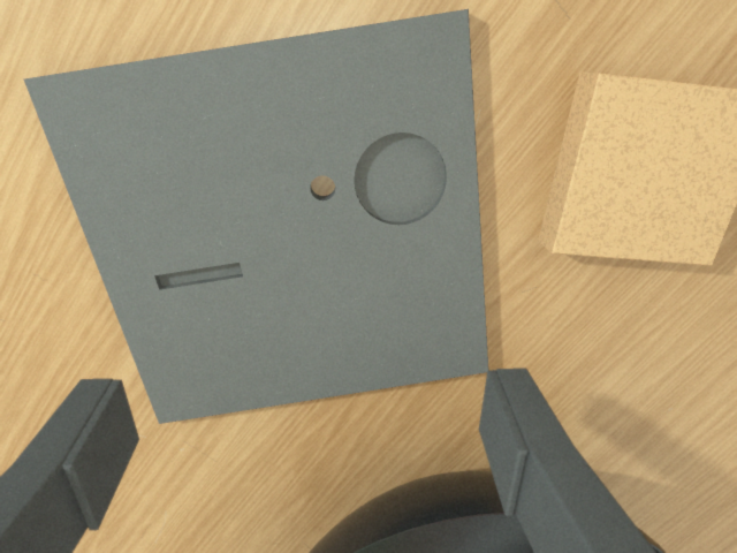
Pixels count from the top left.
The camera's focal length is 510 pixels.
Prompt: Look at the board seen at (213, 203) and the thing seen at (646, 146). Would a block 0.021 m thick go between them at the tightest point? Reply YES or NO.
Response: YES

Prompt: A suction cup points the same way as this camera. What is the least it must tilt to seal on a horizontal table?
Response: 24 degrees

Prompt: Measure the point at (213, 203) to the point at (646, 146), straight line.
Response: 0.205 m

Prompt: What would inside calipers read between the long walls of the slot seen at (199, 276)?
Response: 0.008 m

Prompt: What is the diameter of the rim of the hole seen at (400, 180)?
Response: 0.045 m

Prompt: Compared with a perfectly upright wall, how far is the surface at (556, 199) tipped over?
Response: 0 degrees

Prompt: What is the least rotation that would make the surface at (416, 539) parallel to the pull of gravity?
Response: 90 degrees

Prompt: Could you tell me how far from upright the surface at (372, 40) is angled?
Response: 90 degrees

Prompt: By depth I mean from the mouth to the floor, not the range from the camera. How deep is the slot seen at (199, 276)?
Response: 0.005 m

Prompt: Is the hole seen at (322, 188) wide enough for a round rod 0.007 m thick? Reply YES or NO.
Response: YES

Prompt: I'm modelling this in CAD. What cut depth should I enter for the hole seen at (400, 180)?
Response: 0.005 m

